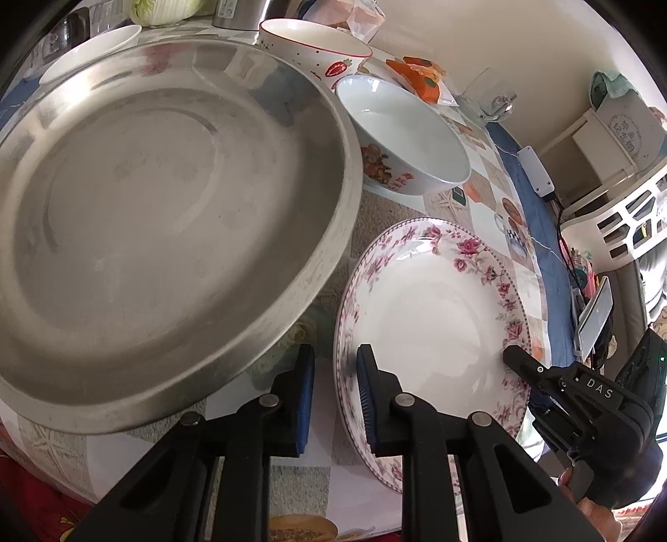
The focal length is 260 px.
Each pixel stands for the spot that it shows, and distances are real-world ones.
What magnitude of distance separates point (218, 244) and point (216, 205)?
0.021 m

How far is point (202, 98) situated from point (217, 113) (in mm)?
23

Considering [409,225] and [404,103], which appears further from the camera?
[404,103]

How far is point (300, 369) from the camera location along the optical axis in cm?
9.5

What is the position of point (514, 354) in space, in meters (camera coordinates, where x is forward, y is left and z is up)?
(0.162, -0.145, -0.054)

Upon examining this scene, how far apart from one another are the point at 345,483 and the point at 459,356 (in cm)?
11.4

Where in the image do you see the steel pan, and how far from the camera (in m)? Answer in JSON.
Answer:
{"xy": [167, 209], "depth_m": 0.097}

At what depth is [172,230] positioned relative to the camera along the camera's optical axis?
0.096 meters

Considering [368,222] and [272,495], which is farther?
[368,222]

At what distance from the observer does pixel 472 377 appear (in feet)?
0.522

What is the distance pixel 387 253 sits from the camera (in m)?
0.150

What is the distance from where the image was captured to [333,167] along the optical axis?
10.6 cm

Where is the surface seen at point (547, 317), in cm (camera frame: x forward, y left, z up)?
(24.7, -28.4, -4.0)

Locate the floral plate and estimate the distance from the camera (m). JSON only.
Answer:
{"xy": [434, 329], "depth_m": 0.159}

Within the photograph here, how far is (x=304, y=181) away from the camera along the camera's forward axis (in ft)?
0.384

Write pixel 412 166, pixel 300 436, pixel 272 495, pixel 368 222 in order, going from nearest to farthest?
pixel 300 436, pixel 272 495, pixel 412 166, pixel 368 222

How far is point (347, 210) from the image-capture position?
0.092m

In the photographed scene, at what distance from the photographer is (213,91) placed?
0.125 m

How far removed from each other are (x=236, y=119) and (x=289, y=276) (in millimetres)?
120
